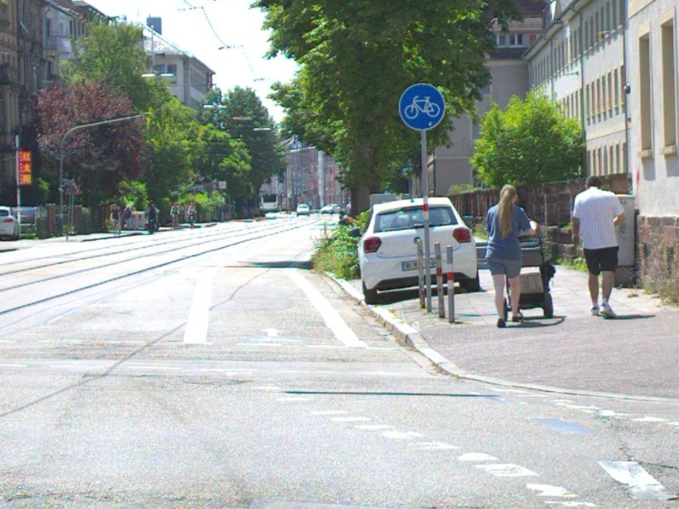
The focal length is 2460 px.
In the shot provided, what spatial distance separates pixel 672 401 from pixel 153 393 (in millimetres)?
4122

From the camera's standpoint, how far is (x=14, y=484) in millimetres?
12819

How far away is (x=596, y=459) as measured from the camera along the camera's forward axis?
561 inches

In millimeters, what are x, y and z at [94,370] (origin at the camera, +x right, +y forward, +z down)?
(-2185, 22007, 1029)

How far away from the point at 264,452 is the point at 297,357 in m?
9.55

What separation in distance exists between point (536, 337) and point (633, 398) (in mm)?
7014

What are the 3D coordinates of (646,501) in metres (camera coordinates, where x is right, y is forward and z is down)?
(1.59, 12.74, 1.27)

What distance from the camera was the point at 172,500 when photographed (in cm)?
1229

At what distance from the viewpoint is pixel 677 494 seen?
13007 mm

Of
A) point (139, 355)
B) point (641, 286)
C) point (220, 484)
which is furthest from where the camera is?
point (641, 286)

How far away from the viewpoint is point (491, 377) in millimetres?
22166

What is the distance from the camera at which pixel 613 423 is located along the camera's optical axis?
1702 centimetres

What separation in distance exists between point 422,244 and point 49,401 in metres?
17.2

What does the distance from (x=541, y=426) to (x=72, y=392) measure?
181 inches

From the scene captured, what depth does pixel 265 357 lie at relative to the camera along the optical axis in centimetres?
2417

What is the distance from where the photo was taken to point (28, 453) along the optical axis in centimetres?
1453

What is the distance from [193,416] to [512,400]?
3108 mm

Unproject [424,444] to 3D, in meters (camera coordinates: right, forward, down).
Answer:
(0.52, 15.17, 1.17)

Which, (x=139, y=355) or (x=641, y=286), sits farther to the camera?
(x=641, y=286)

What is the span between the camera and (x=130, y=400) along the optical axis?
61.5ft

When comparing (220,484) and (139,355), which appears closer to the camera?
(220,484)

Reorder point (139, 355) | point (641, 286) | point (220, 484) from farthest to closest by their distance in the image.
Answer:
point (641, 286) → point (139, 355) → point (220, 484)
